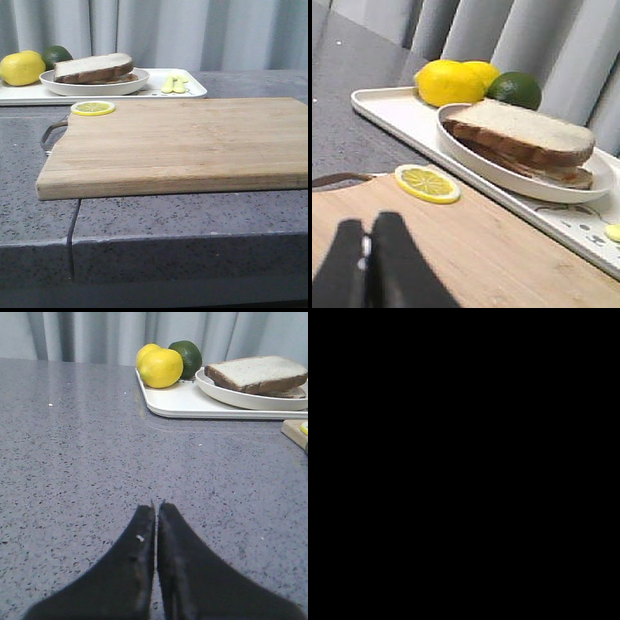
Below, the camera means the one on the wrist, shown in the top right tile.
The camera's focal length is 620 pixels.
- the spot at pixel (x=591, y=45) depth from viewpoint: 85.4 centimetres.
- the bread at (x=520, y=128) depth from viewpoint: 65.1 centimetres.
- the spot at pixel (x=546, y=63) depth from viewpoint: 93.8 centimetres.
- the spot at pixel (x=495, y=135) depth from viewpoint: 62.9 centimetres.
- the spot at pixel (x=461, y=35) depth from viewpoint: 100.7 centimetres.
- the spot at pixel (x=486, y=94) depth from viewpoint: 80.5 centimetres.
